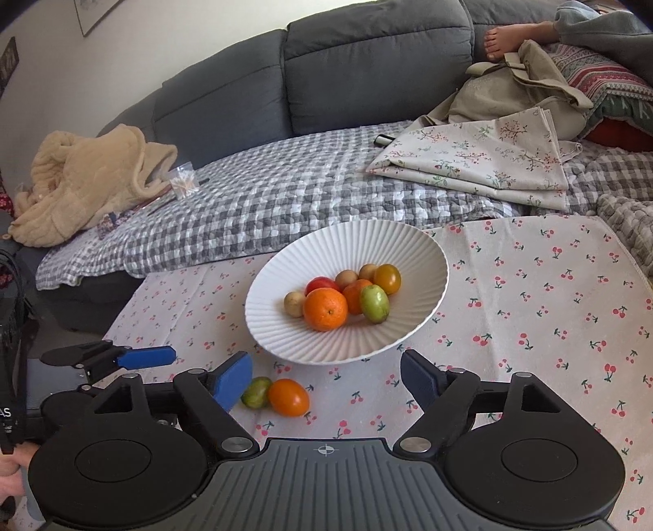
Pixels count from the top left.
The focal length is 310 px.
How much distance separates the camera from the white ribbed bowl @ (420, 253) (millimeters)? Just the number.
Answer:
316
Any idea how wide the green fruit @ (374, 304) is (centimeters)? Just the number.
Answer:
3
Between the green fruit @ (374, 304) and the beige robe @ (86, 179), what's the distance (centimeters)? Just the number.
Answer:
124
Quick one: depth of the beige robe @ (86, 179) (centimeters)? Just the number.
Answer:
87
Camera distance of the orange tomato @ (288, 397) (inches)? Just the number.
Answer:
9
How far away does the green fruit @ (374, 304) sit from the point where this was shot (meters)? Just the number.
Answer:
0.27
